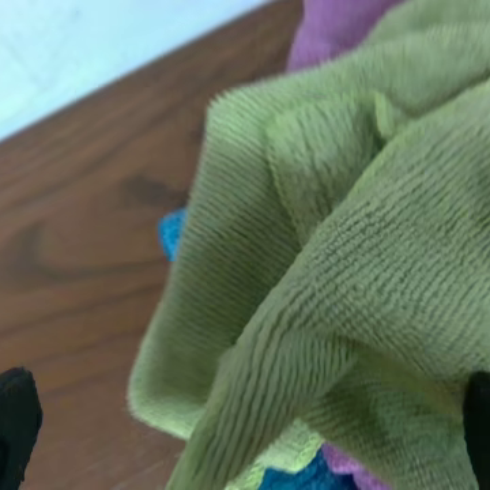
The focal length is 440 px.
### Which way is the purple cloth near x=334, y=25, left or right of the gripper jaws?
Pretty sure it's right.

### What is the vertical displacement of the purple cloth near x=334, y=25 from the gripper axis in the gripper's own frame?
You need 8 cm up.

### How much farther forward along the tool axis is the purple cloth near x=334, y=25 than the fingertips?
About 10 cm, forward only.

